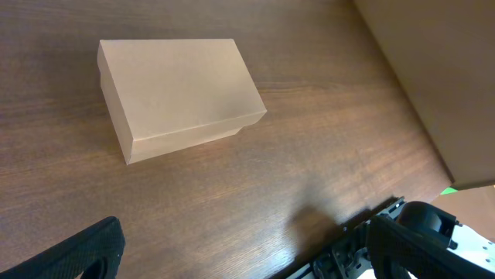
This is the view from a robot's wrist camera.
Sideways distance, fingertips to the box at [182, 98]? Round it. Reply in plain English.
From here, 3 in left.

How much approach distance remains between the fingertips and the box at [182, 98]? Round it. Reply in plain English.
9 in ahead.

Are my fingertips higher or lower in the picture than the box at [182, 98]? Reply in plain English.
In the picture, the fingertips appear lower than the box at [182, 98].

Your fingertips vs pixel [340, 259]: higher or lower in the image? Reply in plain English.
The fingertips are higher in the image.

